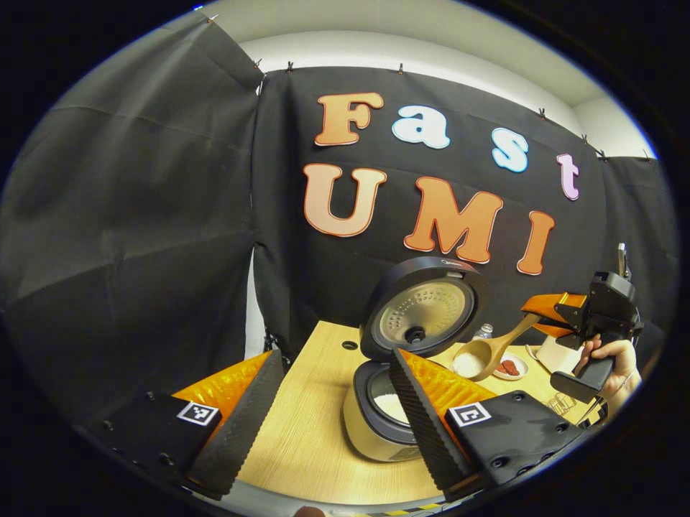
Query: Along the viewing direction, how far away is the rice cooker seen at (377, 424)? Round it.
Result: Approximately 27cm
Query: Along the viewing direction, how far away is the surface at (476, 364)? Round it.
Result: Approximately 27cm
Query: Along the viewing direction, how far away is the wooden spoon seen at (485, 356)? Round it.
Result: Approximately 27cm
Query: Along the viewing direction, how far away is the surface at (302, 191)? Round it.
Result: Approximately 91cm
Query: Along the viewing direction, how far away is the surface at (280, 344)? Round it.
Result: Approximately 114cm
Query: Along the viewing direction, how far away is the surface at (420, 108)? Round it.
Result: Approximately 74cm
